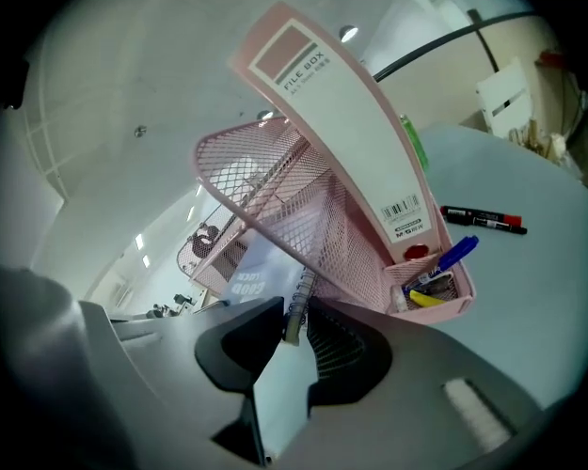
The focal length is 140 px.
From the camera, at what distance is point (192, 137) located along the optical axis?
243.2cm

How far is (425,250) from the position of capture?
12.1 centimetres

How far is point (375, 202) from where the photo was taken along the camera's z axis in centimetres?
10.4

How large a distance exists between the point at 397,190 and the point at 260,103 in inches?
223.83

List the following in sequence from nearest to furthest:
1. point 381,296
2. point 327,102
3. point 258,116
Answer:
point 327,102
point 381,296
point 258,116

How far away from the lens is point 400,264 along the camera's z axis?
0.142 metres

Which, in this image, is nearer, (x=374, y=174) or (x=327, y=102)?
(x=327, y=102)

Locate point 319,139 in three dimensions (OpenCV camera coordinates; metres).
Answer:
(0.017, -0.064, 0.083)

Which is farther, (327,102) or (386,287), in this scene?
(386,287)

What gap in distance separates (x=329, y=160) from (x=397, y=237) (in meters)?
0.100

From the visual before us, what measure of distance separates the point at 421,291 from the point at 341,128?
8.13 inches

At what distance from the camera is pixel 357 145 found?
7.8cm

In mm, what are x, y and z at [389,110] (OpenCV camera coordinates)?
(57, -75, 57)

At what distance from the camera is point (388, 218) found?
0.111 metres

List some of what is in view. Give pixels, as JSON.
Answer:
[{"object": "desk organizer", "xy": [325, 214]}, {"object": "notebook", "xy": [261, 273]}]

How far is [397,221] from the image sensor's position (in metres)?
0.110

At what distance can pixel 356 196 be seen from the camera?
0.347 feet

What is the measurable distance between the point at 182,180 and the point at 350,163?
11.389 feet
